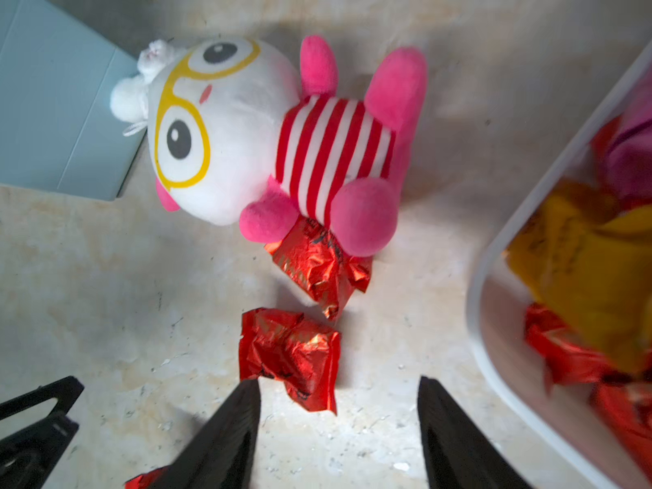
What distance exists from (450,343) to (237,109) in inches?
7.71

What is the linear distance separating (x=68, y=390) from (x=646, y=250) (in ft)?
1.104

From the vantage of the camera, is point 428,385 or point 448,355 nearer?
point 428,385

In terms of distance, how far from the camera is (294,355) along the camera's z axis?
19.1cm

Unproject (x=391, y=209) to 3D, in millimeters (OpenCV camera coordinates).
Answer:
(34, -17, 143)

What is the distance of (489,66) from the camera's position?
192 millimetres

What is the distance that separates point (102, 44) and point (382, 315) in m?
0.277

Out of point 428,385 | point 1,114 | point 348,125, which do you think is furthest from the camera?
point 1,114

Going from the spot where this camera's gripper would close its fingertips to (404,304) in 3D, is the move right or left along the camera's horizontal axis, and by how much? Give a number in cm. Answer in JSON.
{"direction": "right", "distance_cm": 5.8}

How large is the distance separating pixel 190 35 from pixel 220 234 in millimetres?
186

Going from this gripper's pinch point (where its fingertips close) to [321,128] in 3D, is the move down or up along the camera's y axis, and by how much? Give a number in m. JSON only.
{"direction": "up", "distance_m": 0.108}

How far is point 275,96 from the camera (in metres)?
0.150

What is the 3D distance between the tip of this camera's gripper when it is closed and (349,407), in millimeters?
135

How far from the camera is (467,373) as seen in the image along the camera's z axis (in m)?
0.191

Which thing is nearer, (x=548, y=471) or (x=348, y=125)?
(x=348, y=125)

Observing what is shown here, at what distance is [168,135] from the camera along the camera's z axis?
0.525ft

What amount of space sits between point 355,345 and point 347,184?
121 mm

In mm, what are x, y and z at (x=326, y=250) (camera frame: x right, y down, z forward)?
(0, 4, 179)

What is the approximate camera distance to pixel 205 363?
0.247 metres

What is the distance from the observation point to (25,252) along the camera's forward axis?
32.2 centimetres

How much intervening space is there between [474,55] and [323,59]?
113mm

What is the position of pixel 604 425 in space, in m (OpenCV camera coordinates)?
(0.139, 0.085, 0.139)

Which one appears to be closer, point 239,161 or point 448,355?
point 239,161

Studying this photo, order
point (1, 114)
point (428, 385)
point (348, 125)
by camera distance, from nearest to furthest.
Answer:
point (428, 385) → point (348, 125) → point (1, 114)

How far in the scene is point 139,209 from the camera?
0.900ft

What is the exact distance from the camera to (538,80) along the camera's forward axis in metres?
0.184

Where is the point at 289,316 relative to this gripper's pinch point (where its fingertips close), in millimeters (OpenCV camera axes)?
(-26, -1, 103)
